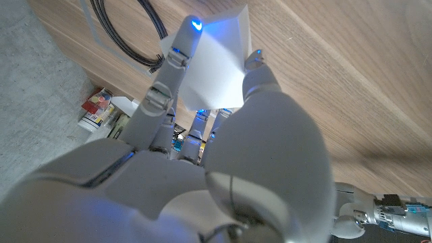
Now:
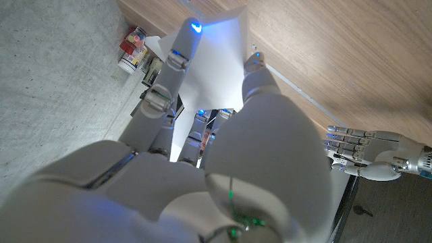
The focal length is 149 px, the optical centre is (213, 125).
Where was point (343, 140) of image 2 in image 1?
hidden
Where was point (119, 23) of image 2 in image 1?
[84, 85]
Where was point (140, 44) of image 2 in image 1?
[105, 104]
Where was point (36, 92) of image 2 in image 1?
out of view
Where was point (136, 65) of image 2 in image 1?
[99, 123]
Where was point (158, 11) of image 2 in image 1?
[123, 78]
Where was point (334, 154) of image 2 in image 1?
hidden
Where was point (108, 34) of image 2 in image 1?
[68, 95]
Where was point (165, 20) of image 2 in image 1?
[129, 85]
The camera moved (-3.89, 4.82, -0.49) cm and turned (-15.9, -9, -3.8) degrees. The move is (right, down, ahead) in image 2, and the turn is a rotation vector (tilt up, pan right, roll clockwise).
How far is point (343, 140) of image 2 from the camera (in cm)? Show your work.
Match in image 1: hidden, so can't triangulate
Depth ≈ 46.7 cm
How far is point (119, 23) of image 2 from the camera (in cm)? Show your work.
Match in image 1: (84, 85)
Lens distortion: small, but non-square pixels can throw off triangulation
Depth ≈ 86.1 cm
